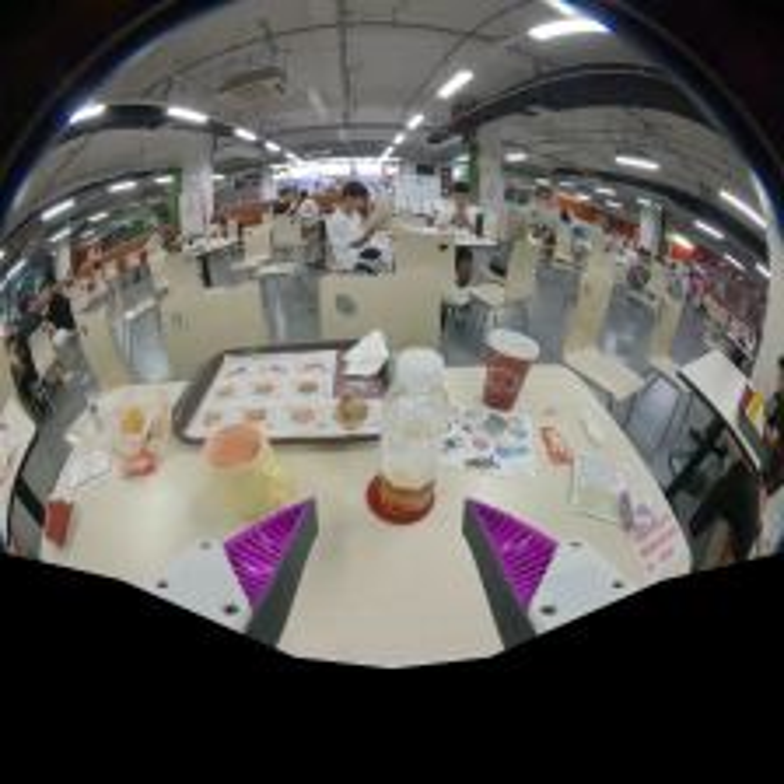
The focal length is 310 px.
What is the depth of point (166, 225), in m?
4.880
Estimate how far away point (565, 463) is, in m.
0.422
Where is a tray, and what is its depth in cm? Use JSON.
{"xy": [201, 379], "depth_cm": 54.3}
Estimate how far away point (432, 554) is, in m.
0.315
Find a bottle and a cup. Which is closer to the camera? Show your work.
Bottle: pixel (414, 425), depth: about 26.5 cm
Cup: pixel (246, 470), depth: about 30.4 cm
Comparison: 26.5 < 30.4
Closer to the camera: bottle
